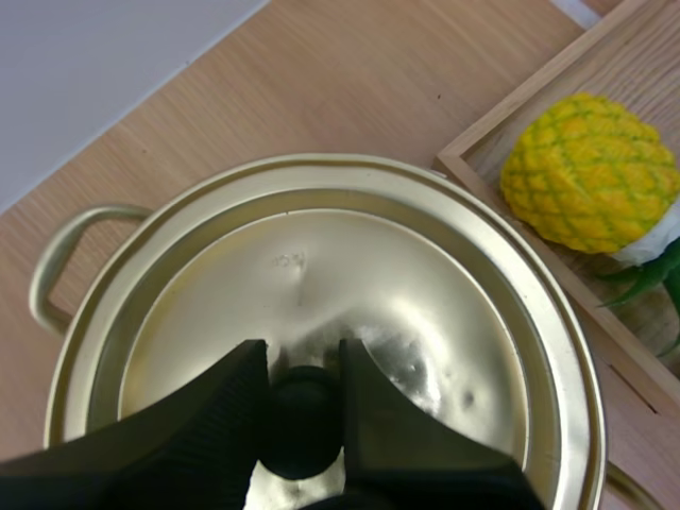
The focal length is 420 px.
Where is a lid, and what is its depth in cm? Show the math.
Location: (295, 252)
Opposite edges: (92, 285), (586, 348)
Size in pixels = sqrt((586 - 92)^2 + (348 - 285)^2) = 498 px
Actual size ≈ 16.3 cm
Depth = focal length * actual size / size in pixels = 420 * 16.3 / 498 = 13.7 cm
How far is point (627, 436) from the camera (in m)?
0.19
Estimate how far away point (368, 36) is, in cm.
24.2
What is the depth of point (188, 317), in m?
0.14
